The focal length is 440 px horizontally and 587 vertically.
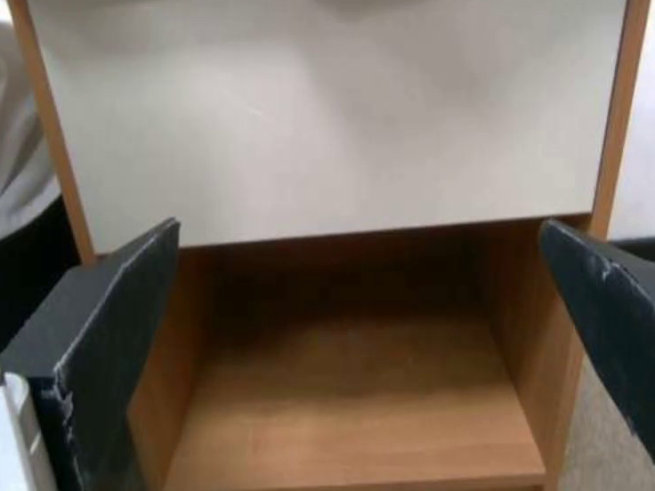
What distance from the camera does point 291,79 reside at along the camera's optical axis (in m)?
0.27

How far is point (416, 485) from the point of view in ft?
1.37

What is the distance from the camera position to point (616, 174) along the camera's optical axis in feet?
0.96

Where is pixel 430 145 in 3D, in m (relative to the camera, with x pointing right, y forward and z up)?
(0.067, 0.283, 0.050)

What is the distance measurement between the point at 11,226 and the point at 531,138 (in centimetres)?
37.2

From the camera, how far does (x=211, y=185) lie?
0.969ft

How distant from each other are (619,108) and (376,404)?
313 millimetres

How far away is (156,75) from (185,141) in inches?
1.42

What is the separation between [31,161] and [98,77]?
11.8 centimetres

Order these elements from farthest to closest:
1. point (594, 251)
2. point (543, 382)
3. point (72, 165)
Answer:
point (543, 382) → point (72, 165) → point (594, 251)

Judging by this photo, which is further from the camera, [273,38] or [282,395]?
[282,395]

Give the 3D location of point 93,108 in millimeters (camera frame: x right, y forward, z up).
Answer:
(-153, 277, 68)

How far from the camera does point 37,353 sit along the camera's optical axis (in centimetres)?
7.7

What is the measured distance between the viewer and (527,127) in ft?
0.91

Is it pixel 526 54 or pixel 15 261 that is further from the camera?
pixel 15 261

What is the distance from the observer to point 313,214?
0.996 feet

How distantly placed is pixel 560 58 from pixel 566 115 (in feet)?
0.10

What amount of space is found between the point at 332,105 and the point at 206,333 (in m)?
0.37

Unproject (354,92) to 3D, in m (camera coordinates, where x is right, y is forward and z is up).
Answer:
(0.017, 0.270, 0.072)

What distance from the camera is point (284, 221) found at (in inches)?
12.01

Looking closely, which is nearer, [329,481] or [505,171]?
[505,171]

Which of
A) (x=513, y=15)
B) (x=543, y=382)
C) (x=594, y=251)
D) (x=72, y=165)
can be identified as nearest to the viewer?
(x=594, y=251)

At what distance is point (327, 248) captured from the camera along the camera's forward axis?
26.09 inches
